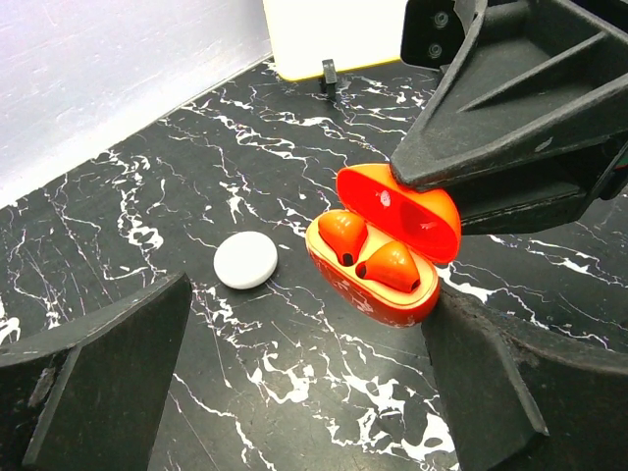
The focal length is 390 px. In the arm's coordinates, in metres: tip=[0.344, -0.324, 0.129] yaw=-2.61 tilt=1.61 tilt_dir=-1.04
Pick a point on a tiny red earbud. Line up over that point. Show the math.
Tiny red earbud: pixel (343, 231)
Where the gripper would land: (331, 396)
Offset right in the picture: about 0.018 m
Offset up in the picture: about -0.001 m
Picture right, in the arm's axes = (cos(yaw), sin(yaw)) = (cos(-2.61), sin(-2.61)) = (-0.862, -0.507)
Picture up, in the arm's axes = (-sin(yaw), cos(yaw)) = (0.507, -0.862)
Move = offset right * picture right + offset up * picture up = 0.018 * (-0.862, -0.507) + (-0.001) * (0.507, -0.862) = (-0.016, -0.008) m
Goal = tip + move = (0.344, -0.324) + (-0.016, -0.008) = (0.328, -0.332) m
Distance to move = sqrt((-0.016)^2 + (-0.008)^2) = 0.018 m
Lined up already (within 0.02 m)? 0.018 < 0.02, so yes
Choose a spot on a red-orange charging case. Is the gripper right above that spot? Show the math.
Red-orange charging case: pixel (408, 216)
Where the gripper would land: (331, 396)
Offset right in the picture: about 0.038 m
Offset up in the picture: about -0.002 m
Picture right, in the arm's axes = (cos(yaw), sin(yaw)) = (cos(-2.61), sin(-2.61)) = (-0.862, -0.507)
Picture up, in the arm's axes = (-sin(yaw), cos(yaw)) = (0.507, -0.862)
Move = offset right * picture right + offset up * picture up = 0.038 * (-0.862, -0.507) + (-0.002) * (0.507, -0.862) = (-0.034, -0.018) m
Goal = tip + move = (0.344, -0.324) + (-0.034, -0.018) = (0.310, -0.342) m
Distance to move = sqrt((-0.034)^2 + (-0.018)^2) = 0.038 m
Lined up (within 0.02 m)? 0.038 >= 0.02, so no
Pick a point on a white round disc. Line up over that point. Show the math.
White round disc: pixel (245, 259)
Where the gripper would land: (331, 396)
Offset right in the picture: about -0.060 m
Offset up in the picture: about 0.099 m
Picture right, in the arm's axes = (cos(yaw), sin(yaw)) = (cos(-2.61), sin(-2.61)) = (-0.862, -0.507)
Picture up, in the arm's axes = (-sin(yaw), cos(yaw)) = (0.507, -0.862)
Move = offset right * picture right + offset up * picture up = -0.060 * (-0.862, -0.507) + 0.099 * (0.507, -0.862) = (0.102, -0.055) m
Goal = tip + move = (0.344, -0.324) + (0.102, -0.055) = (0.446, -0.379) m
Distance to move = sqrt(0.102^2 + (-0.055)^2) = 0.116 m
Lined up already (within 0.02 m)? 0.116 >= 0.02, so no
